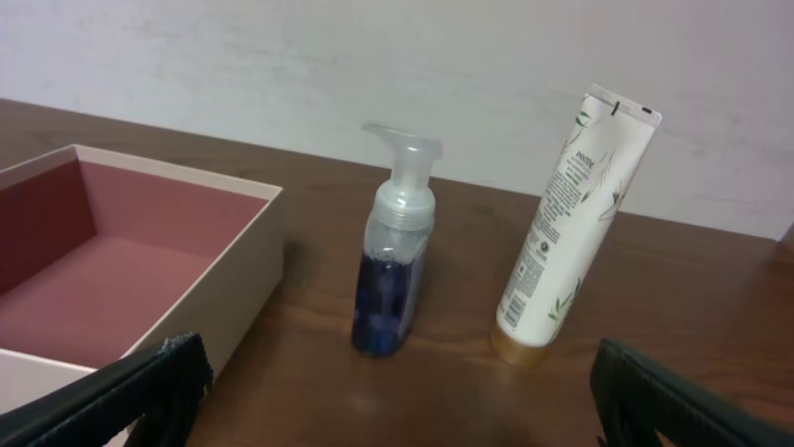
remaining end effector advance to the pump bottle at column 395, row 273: 16 cm
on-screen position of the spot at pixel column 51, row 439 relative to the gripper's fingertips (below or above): below
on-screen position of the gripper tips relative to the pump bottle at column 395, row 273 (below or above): below
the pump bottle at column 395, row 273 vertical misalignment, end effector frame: down 7 cm
